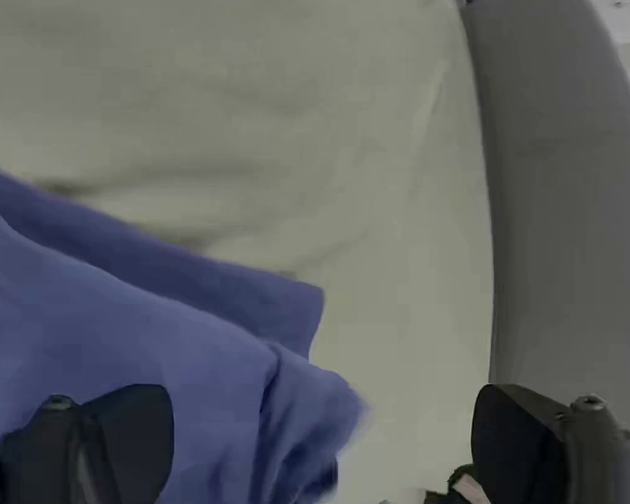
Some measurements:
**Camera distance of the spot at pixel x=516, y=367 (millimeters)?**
712 mm

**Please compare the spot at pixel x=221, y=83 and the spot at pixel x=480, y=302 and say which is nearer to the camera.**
the spot at pixel x=221, y=83

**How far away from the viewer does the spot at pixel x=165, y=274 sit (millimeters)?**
164 mm

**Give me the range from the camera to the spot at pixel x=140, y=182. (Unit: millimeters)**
158 mm

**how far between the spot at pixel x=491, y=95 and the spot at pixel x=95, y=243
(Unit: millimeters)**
1113 mm

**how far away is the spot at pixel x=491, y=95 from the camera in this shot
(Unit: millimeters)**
916 mm

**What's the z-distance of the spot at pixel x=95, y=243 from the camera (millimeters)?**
135 mm

